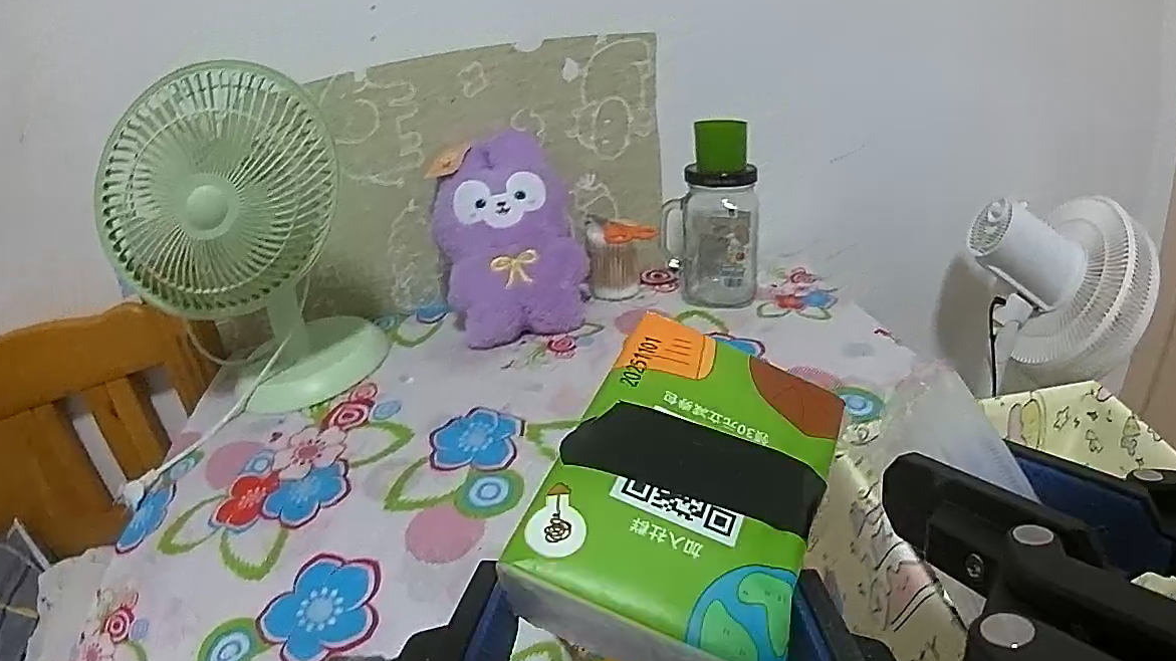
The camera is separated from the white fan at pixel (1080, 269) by twenty-six inches.
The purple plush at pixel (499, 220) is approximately five inches in width.
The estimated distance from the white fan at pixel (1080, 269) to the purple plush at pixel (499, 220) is twenty-eight inches.
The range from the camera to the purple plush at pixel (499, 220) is twenty-two inches.
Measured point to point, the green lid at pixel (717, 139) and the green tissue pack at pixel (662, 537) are twenty-one inches apart.
